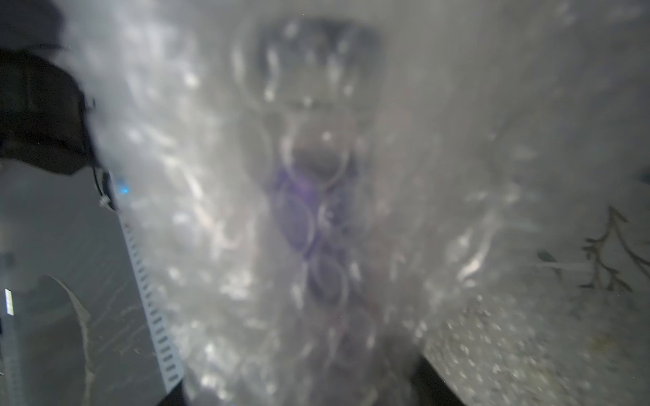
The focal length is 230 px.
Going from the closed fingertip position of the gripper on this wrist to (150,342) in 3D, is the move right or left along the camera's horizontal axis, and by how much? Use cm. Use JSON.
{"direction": "left", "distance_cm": 20.4}

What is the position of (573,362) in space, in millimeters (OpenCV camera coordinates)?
(175, 103, 155)

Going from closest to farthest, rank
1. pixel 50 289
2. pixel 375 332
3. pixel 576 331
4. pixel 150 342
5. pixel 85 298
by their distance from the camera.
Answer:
pixel 375 332 → pixel 576 331 → pixel 150 342 → pixel 85 298 → pixel 50 289

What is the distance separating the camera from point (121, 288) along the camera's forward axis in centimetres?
30.4

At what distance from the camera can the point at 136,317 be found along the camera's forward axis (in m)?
0.291

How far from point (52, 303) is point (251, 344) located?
473 mm

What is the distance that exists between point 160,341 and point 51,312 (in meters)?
0.235

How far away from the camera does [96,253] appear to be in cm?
32.6

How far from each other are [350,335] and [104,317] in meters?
0.382

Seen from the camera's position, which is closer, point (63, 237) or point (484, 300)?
point (484, 300)

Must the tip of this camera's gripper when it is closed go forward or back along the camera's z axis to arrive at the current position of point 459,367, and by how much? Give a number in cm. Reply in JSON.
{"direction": "forward", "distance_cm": 8.0}

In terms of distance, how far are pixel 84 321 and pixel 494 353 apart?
1.609ft

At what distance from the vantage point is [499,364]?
0.168m

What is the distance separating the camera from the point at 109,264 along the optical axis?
1.035 ft

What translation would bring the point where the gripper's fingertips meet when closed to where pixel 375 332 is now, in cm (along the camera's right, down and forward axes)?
(2.5, 0.1, 0.1)

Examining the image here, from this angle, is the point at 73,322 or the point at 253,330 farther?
the point at 73,322

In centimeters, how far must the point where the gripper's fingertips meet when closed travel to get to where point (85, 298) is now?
41.3

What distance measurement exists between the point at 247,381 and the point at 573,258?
22.0 cm

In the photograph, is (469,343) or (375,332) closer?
(375,332)

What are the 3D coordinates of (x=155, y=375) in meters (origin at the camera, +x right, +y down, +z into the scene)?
(-0.192, 0.197, 0.273)

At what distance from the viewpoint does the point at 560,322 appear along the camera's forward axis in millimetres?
159

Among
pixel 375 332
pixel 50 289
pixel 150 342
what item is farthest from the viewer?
pixel 50 289

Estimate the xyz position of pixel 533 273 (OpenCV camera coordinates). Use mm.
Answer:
(158, 50, 165)

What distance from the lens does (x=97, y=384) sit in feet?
1.004

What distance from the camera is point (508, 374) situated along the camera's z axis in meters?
0.166

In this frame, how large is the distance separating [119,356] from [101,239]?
0.493ft

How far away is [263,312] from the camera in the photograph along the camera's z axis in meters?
0.104
